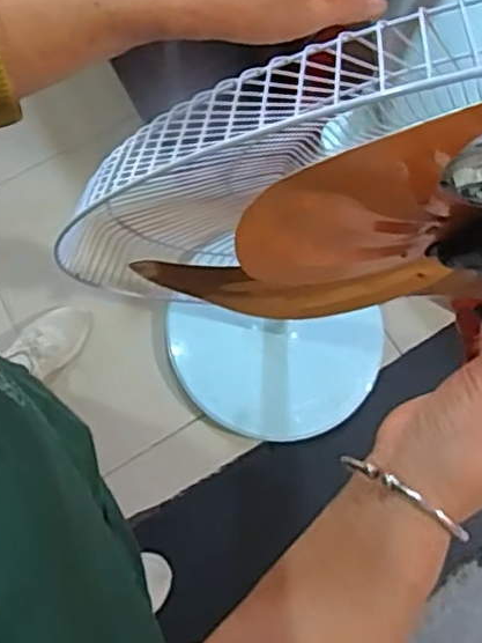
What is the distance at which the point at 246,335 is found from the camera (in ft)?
4.20

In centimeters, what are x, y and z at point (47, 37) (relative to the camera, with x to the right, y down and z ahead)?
(-9.0, -13.2, 30.6)

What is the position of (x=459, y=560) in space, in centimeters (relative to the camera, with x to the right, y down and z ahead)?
(35.0, 36.8, 131.2)

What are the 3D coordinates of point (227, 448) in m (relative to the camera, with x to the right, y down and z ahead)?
(-0.030, 0.197, 1.272)

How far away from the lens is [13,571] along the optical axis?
0.23 metres

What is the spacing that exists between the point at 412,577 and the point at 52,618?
0.18 metres

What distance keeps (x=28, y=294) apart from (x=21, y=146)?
0.971ft

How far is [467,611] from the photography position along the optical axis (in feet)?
4.21

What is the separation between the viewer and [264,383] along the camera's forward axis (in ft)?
4.16

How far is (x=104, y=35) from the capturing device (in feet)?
1.03

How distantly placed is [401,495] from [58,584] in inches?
6.89

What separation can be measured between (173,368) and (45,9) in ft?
3.32

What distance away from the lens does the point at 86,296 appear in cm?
128.5

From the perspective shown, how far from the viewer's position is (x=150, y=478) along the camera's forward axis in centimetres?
126.8

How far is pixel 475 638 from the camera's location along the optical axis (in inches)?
49.75

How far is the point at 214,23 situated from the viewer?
32.2cm

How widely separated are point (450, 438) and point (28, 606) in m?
0.21
